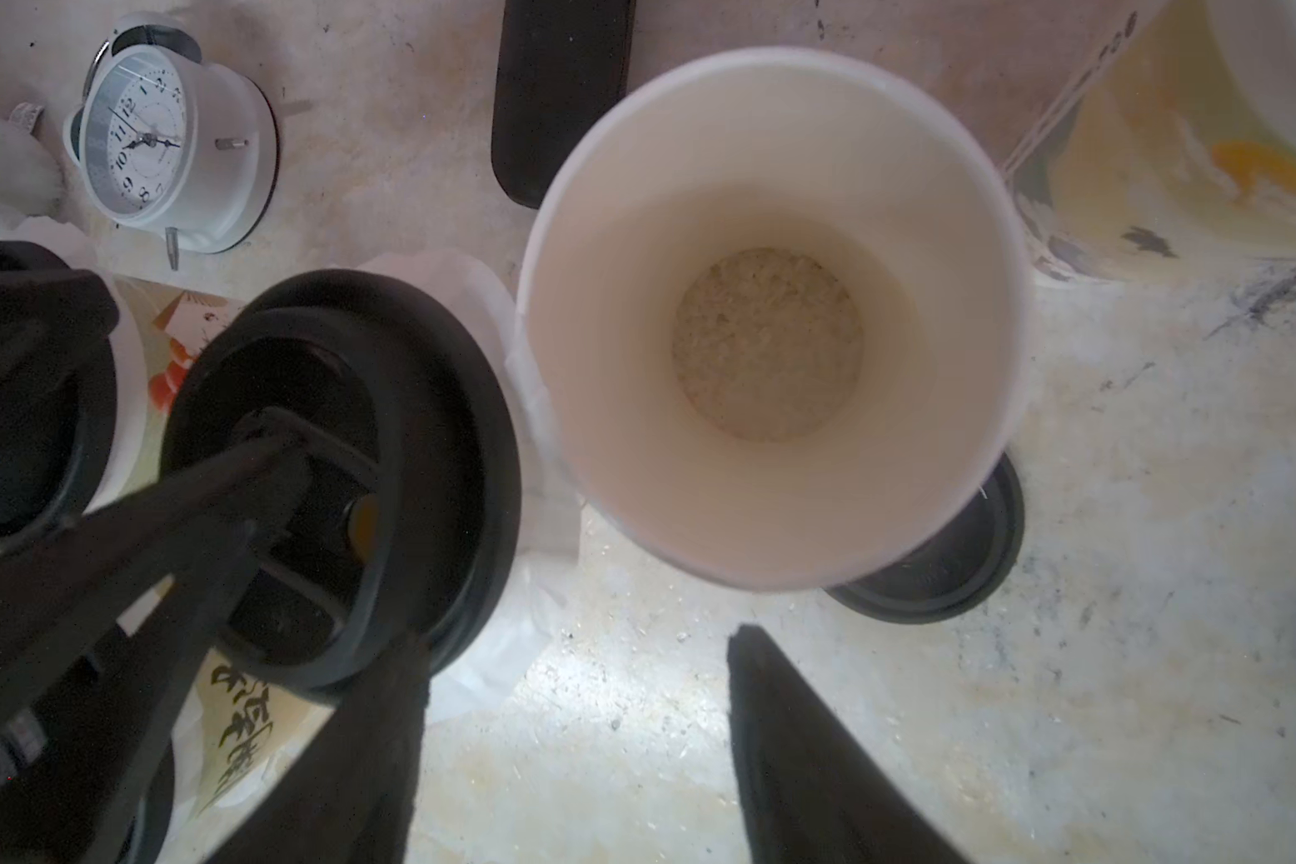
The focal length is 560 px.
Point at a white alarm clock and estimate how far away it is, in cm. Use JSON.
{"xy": [173, 125], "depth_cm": 34.5}
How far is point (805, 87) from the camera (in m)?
0.105
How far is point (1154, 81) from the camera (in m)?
0.111
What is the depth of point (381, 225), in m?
0.341
